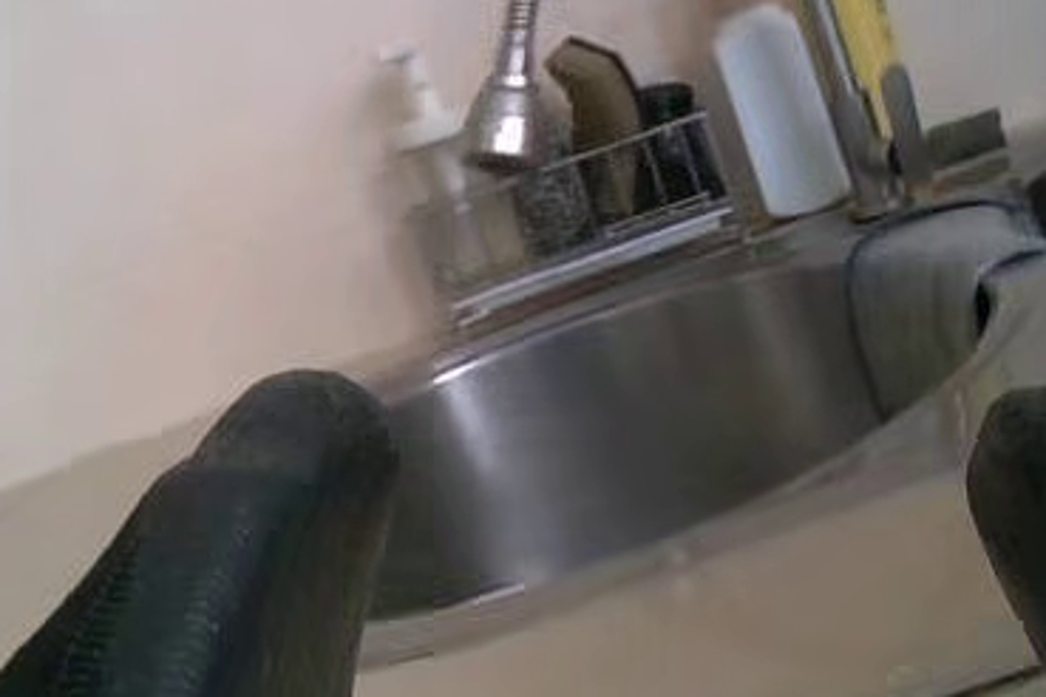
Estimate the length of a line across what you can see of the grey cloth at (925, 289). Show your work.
Real size ≈ 10.6 cm
Opposite edges: (862, 353), (1009, 206)
Size in pixels = sqrt((1009 - 862)^2 + (353 - 206)^2) = 208 px
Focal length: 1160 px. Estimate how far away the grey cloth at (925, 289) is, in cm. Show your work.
Depth = focal length * real size / size in pixels = 1160 * 10.6 / 208 = 59.1 cm
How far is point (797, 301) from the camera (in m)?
0.656
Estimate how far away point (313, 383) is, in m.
0.096
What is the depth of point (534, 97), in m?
0.535
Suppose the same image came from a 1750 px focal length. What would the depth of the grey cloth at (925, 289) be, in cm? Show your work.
Depth = focal length * real size / size in pixels = 1750 * 10.6 / 208 = 89.2 cm
